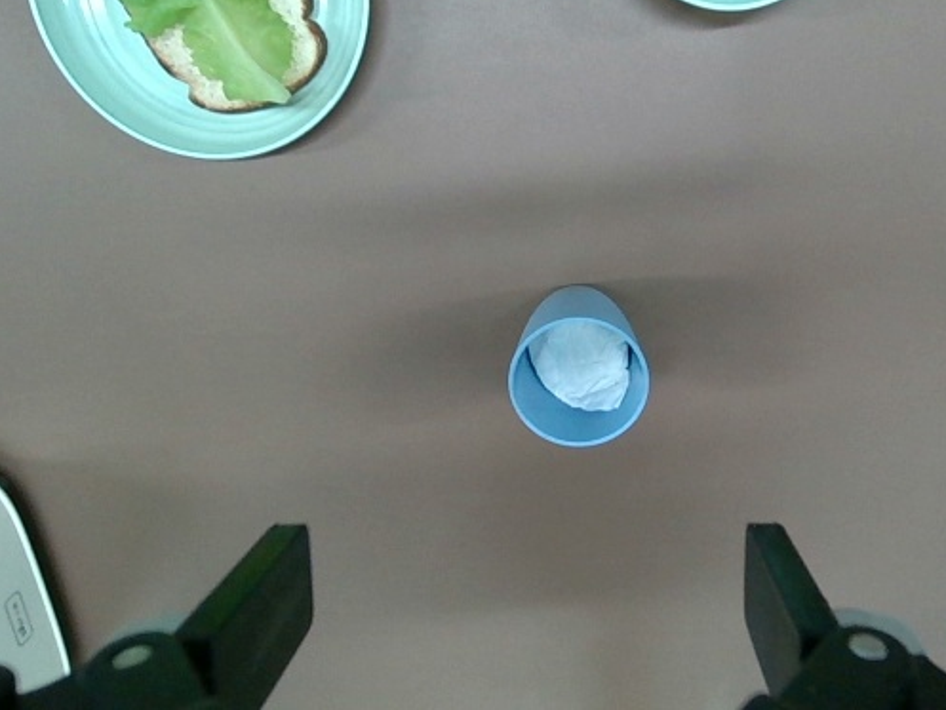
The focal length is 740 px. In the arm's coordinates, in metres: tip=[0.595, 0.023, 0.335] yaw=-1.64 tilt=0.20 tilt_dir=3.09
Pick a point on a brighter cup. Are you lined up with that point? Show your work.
Brighter cup: pixel (552, 419)
Where the gripper would land: (558, 210)
Error right in the picture ≈ -0.004 m
Error up in the picture ≈ -0.111 m
Picture right, in the arm's axes = (cos(yaw), sin(yaw)) = (cos(-1.64), sin(-1.64)) = (-0.069, -0.998)
Picture up, in the arm's axes = (-sin(yaw), cos(yaw)) = (0.998, -0.069)
Move = error right * picture right + error up * picture up = -0.004 * (-0.069, -0.998) + (-0.111) * (0.998, -0.069) = (-0.111, 0.012) m
New position = tip + move = (0.595, 0.023) + (-0.111, 0.012) = (0.484, 0.035) m
Length of the move = sqrt((-0.111)^2 + 0.012^2) = 0.112 m
Lined up (within 0.02 m)? 0.112 >= 0.02, so no
